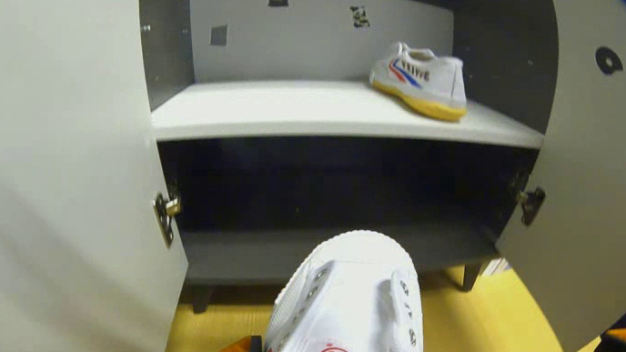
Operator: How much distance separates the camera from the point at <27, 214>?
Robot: 3.2 inches
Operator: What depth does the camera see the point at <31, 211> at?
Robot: 3.3 inches
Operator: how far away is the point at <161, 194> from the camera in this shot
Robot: 9.7 inches
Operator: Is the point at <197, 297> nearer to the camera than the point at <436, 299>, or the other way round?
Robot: the point at <197, 297>
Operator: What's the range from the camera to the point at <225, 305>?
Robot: 16.0 inches
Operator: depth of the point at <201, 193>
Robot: 18.8 inches
